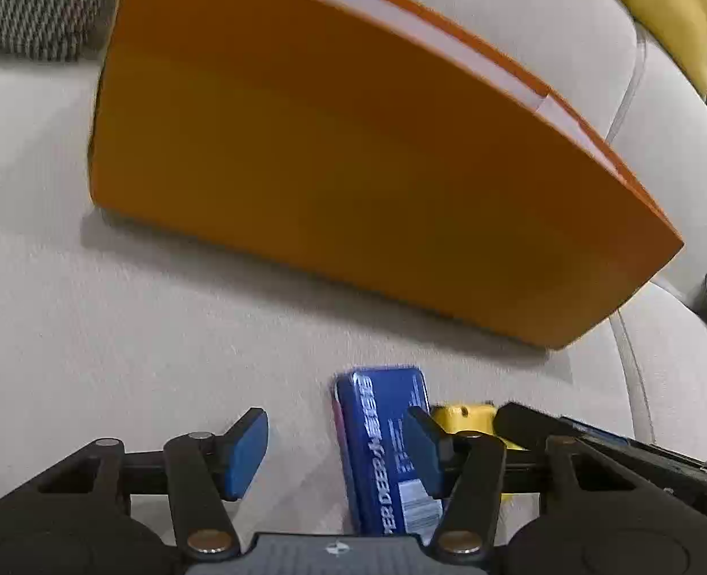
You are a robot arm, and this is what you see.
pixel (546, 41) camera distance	340 mm
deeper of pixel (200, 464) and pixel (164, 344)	Pixel (164, 344)
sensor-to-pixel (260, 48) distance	116 mm
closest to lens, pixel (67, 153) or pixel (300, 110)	Pixel (300, 110)
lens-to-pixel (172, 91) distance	123 mm
